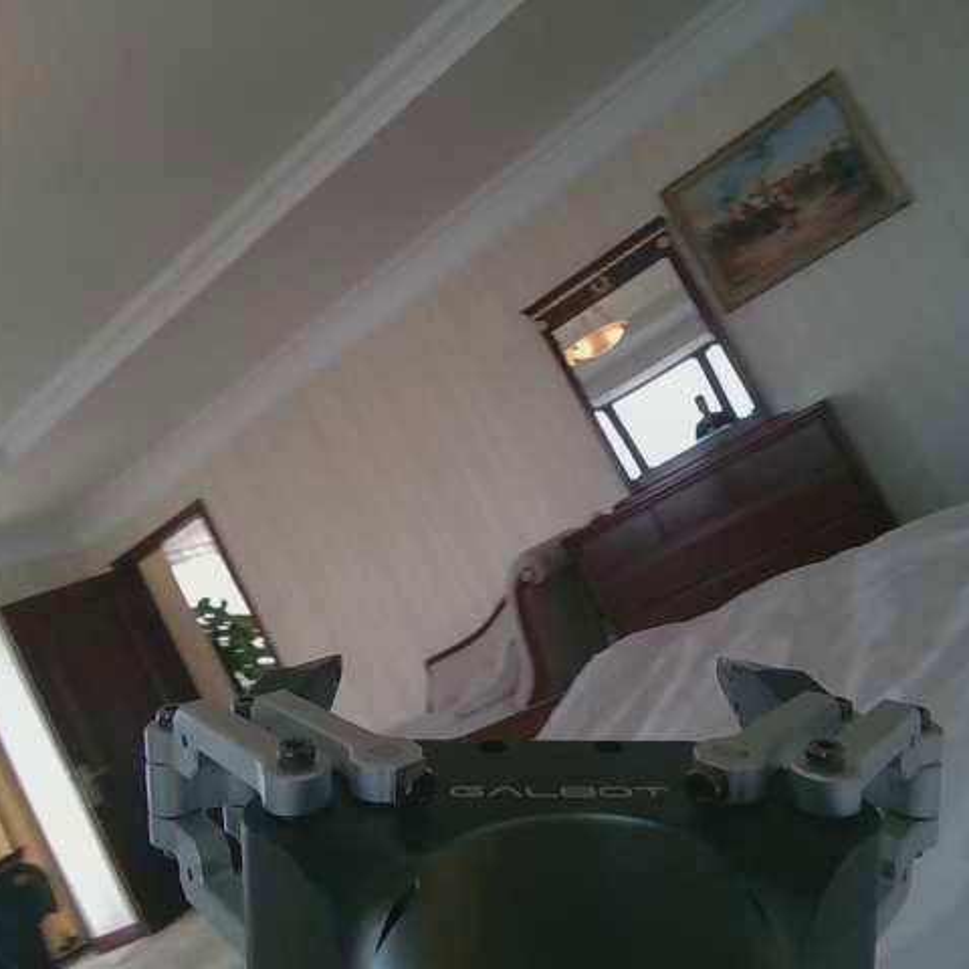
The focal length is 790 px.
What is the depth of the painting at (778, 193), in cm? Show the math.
True size ≈ 59.3 cm
Opposite edges: (743, 135), (818, 259)
Size in the image = √((818 − 743)² + (259 − 135)²) = 145 px
Distance from the camera = focal length × true size / size in the image = 790 × 59.3 / 145 = 323.1 cm
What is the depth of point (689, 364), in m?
3.36
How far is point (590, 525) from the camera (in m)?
3.18
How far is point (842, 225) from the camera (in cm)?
308.0
